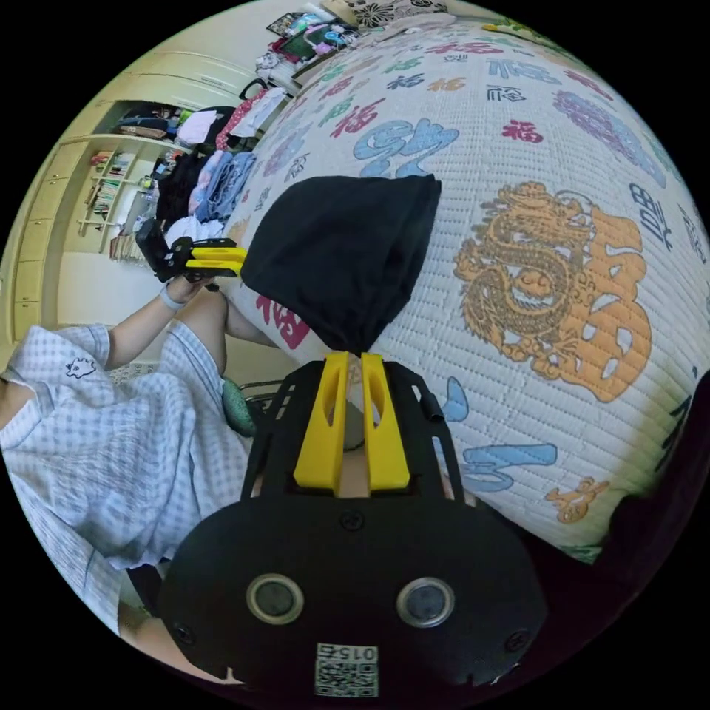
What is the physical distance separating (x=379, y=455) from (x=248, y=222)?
545 mm

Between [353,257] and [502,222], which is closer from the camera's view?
[502,222]

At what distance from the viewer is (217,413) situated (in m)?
0.367

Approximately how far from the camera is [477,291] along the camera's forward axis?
132mm

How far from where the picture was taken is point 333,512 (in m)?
0.046

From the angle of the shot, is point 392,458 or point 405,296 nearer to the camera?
point 392,458

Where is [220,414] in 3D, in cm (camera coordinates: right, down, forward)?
(-29.0, 11.4, 37.9)

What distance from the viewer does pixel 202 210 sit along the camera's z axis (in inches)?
16.89

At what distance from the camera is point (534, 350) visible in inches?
4.28

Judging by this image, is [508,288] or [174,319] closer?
[508,288]

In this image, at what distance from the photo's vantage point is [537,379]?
107 millimetres

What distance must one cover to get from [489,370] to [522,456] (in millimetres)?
70

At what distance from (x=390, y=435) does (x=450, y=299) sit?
0.390 feet

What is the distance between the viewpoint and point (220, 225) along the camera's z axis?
1.673 ft

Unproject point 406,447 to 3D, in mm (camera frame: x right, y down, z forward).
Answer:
(18, 31, 69)

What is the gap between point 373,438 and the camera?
7.1 cm

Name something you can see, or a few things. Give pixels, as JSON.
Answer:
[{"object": "shirt", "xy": [340, 252]}, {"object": "bed", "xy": [518, 148]}]

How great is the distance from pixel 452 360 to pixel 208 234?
30.05 inches
